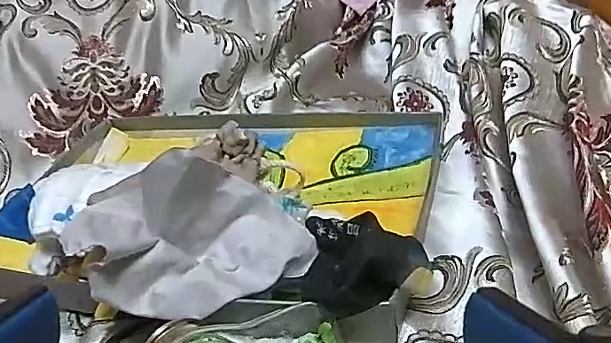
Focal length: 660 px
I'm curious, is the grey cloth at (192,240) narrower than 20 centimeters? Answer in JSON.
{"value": true}
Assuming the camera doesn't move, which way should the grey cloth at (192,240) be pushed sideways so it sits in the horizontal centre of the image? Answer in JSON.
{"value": "right"}
